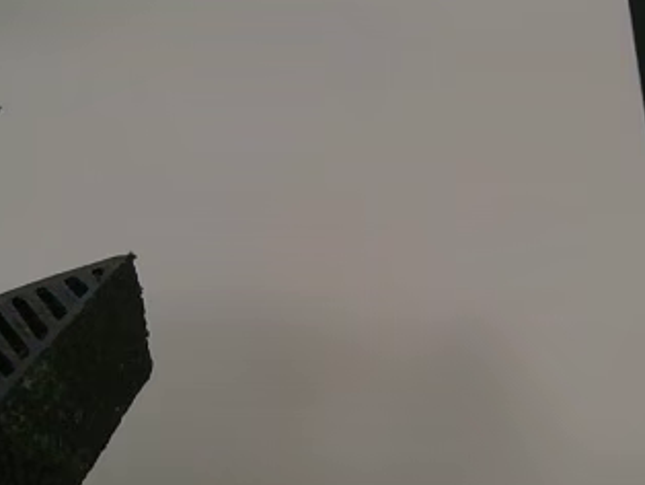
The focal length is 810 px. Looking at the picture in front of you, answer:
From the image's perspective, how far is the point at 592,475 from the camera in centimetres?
28.6

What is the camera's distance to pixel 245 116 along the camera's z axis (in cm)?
44.3

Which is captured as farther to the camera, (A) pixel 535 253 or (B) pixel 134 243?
(B) pixel 134 243

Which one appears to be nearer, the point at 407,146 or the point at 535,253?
the point at 535,253

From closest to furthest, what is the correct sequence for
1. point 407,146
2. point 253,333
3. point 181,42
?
point 253,333, point 407,146, point 181,42

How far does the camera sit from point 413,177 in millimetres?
399

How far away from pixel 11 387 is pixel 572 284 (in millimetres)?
291

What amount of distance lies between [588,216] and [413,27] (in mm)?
174

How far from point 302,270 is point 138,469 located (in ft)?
0.358

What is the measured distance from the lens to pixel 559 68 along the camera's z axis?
17.40 inches

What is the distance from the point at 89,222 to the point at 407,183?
0.498 feet

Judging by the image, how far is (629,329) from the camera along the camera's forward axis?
325mm

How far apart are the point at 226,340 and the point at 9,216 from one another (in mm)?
136

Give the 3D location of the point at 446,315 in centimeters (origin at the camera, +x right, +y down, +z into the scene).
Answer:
(5.3, 3.1, 34.2)

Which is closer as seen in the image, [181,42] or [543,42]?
[543,42]

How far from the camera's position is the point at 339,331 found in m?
0.344

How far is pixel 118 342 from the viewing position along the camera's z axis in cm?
11.4

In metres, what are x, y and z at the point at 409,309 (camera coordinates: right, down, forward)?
(0.038, 0.029, 0.347)

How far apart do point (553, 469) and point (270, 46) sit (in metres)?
0.298

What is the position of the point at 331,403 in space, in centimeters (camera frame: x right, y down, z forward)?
(0.4, 6.4, 32.2)

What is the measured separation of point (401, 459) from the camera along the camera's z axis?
30.2 cm

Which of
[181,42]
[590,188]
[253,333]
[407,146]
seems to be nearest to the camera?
[253,333]

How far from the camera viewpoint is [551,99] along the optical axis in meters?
0.426
